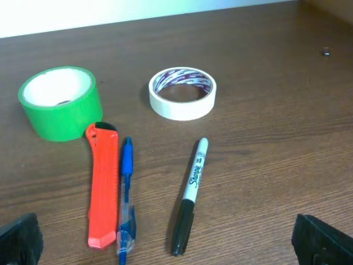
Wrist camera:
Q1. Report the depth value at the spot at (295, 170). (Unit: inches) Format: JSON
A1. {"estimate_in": 11.3}

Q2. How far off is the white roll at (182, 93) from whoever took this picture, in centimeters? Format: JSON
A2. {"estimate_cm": 38.6}

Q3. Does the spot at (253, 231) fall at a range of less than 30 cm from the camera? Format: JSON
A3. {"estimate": true}

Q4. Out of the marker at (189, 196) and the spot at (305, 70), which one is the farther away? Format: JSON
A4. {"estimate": "spot at (305, 70)"}

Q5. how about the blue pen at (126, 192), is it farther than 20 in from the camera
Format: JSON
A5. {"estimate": false}

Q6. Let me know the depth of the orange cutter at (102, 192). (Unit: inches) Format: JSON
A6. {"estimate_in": 10.0}

